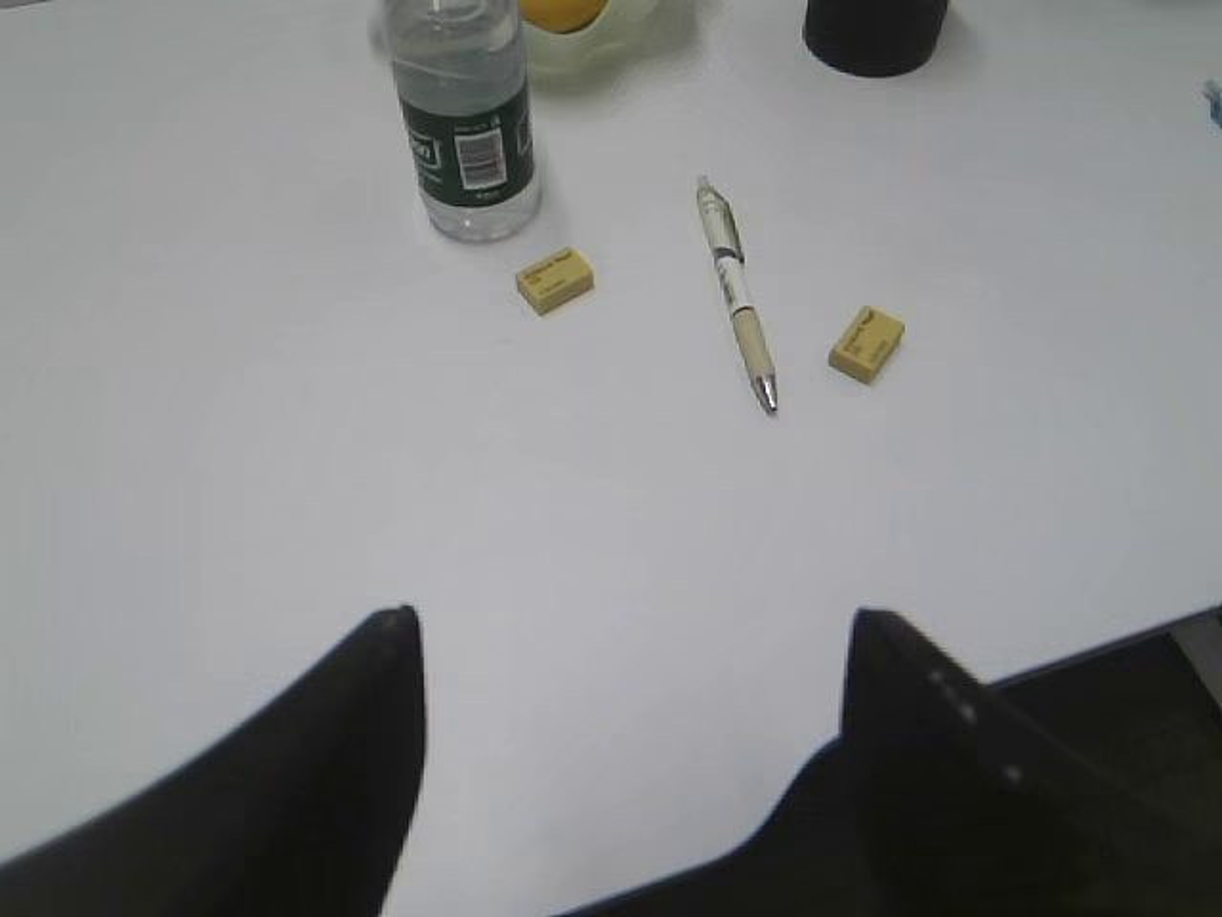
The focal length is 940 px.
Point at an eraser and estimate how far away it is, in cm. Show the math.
Pixel: (867, 344)
Endpoints: (847, 331), (888, 358)
Size in pixels = √((888 - 847)² + (358 - 331)²) = 49 px
True size ≈ 2.2 cm
Depth = focal length × true size / size in pixels = 940 × 2.2 / 49 = 42.2 cm
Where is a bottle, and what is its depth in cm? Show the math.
Pixel: (455, 48)
Endpoints: (407, 123), (527, 110)
Size in pixels = √((527 - 407)² + (123 - 110)²) = 121 px
True size ≈ 5.3 cm
Depth = focal length × true size / size in pixels = 940 × 5.3 / 121 = 41.2 cm
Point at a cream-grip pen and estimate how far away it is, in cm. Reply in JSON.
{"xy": [715, 209], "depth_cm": 46.8}
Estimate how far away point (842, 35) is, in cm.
52.8
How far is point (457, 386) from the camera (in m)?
0.418
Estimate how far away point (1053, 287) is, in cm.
44.8
